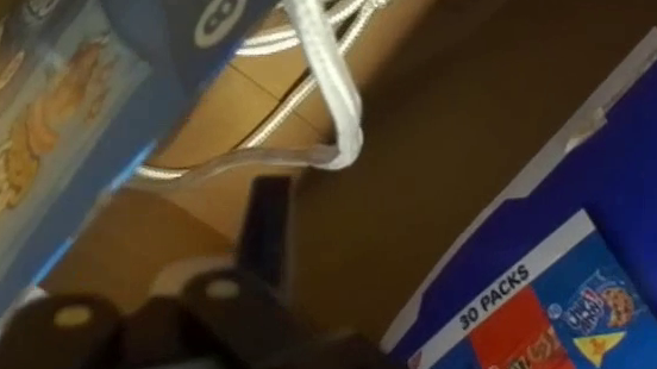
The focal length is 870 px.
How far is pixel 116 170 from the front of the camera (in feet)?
0.544

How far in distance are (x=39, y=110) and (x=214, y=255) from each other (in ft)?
0.769

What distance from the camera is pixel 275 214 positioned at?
14.5 centimetres

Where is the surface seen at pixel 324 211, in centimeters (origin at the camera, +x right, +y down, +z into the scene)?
(-0.2, 1.2, 41.9)

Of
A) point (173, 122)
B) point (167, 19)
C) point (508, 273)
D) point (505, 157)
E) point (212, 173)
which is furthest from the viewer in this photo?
point (212, 173)

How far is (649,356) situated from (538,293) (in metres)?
0.042

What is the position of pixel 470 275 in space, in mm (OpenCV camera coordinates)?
(48, 30, 295)

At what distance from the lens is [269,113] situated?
0.426m

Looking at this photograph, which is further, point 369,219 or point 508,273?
point 369,219

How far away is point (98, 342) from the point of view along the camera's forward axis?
0.108m

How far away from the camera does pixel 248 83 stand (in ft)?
1.361

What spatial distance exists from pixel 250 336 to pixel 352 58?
1.045 ft

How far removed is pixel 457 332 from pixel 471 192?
64mm

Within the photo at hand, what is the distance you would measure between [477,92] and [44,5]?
0.599 ft

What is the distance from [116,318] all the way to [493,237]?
198 millimetres

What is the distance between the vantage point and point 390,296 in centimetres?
33.8

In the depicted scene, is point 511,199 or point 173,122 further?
point 511,199

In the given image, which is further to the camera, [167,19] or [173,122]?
[167,19]

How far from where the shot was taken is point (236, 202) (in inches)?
17.94

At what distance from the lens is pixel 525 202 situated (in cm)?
28.9

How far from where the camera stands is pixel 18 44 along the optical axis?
301 millimetres

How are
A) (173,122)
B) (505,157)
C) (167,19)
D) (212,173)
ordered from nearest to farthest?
(173,122) → (167,19) → (505,157) → (212,173)

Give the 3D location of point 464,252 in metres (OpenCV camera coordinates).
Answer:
(0.047, 0.023, 0.303)
